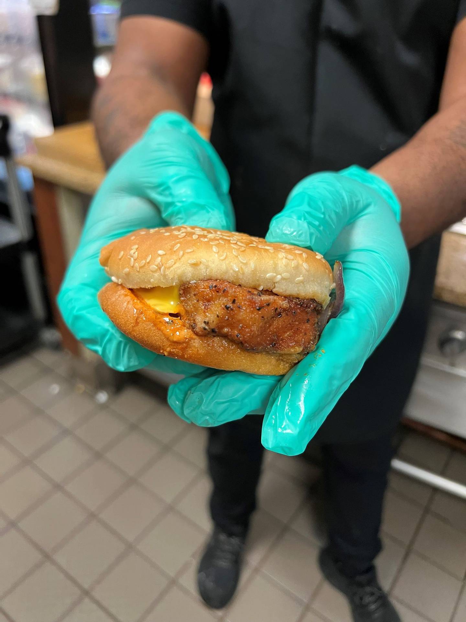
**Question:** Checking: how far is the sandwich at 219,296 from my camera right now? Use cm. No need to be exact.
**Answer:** ~27 centimeters

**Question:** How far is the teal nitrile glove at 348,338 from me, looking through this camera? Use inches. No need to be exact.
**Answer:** ~11 inches

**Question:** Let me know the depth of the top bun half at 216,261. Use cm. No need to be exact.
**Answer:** ~27 centimeters

